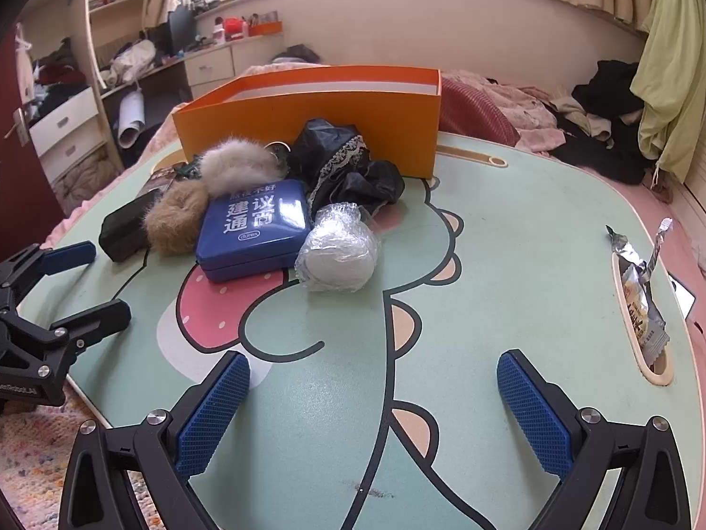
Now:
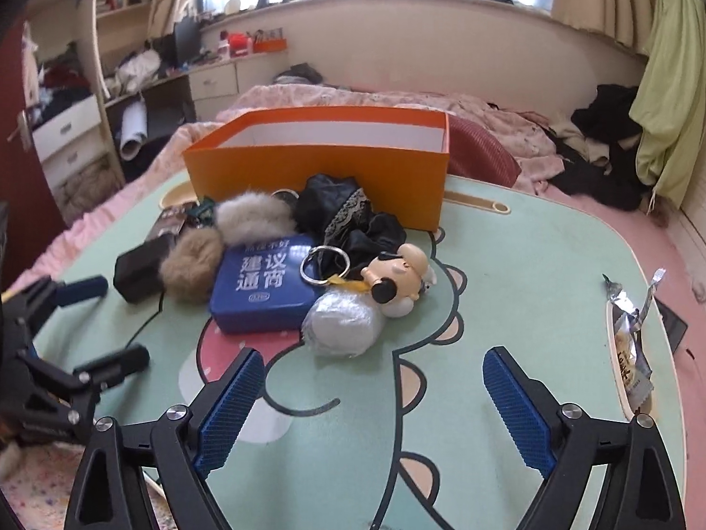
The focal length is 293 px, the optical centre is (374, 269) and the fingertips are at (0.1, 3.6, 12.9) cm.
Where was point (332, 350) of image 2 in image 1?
[329, 285]
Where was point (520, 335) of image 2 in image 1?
[522, 278]
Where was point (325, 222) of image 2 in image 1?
[321, 162]
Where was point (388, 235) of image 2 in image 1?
[386, 182]
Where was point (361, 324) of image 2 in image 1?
[359, 259]
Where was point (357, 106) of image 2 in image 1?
[350, 66]
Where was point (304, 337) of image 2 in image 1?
[297, 276]
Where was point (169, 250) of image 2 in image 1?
[155, 202]
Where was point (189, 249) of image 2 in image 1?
[174, 199]
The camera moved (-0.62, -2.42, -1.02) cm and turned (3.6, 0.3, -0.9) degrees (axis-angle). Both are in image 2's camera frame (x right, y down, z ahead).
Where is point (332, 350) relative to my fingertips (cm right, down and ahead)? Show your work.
In image 1: (329, 285)
Lens distortion: small
Without the rotation = (329, 285) rotated by (-3.6, -0.3, 0.9) degrees = (327, 303)
Disparity in y = 303 - 350 = -47 px
Pixels from centre = 303 - 269 = 34 px
Depth = (focal length * move down - pixels from centre * move ahead) / disparity = (293 * (-2.42) - 34 * (-1.02)) / (-47) = (-709.06 - (-34.68)) / (-47) = -674.38 / (-47) = 14.3 cm
Right of the camera ≈ -2.1 cm
Down from the camera ≈ 4.1 cm
Offset = (right, down, depth) - fingertips = (-2.1, 4.1, 14.3) - (0.1, 3.6, 12.9) = (-2.2, 0.5, 1.4) cm
Between the fingers? maybe
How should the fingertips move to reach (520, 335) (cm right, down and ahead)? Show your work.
In image 1: (522, 278)
Lens distortion: too large to triangulate
Depth by eye ≈ 15.9 cm
Right of the camera ≈ 8.9 cm
Down from the camera ≈ 4.0 cm
Offset = (right, down, depth) - fingertips = (8.9, 4.0, 15.9) - (0.1, 3.6, 12.9) = (8.8, 0.4, 3.0) cm
Between the fingers? no
